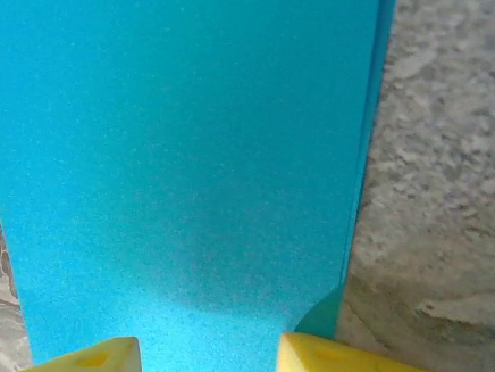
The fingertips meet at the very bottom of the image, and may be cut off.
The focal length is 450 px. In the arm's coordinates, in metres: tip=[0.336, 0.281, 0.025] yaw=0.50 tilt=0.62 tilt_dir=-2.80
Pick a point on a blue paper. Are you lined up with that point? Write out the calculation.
Blue paper: at (175, 71)
Going straight down, the gripper lands at: (232, 336)
Offset right in the picture ~ -0.011 m
Offset up in the picture ~ 0.057 m
Picture right, in the arm's axes = (cos(yaw), sin(yaw)) = (cos(0.50), sin(0.50)) = (0.878, 0.479)
Picture up, in the arm's axes = (-sin(yaw), cos(yaw)) = (-0.479, 0.878)
Move = offset right * picture right + offset up * picture up = -0.011 * (0.878, 0.479) + 0.057 * (-0.479, 0.878) = (-0.037, 0.045) m
New position = tip + move = (0.336, 0.281) + (-0.037, 0.045) = (0.299, 0.326) m
Distance to move = sqrt((-0.037)**2 + 0.045**2) = 0.058 m
Lined up (within 0.02 m)? 0.058 >= 0.02, so no
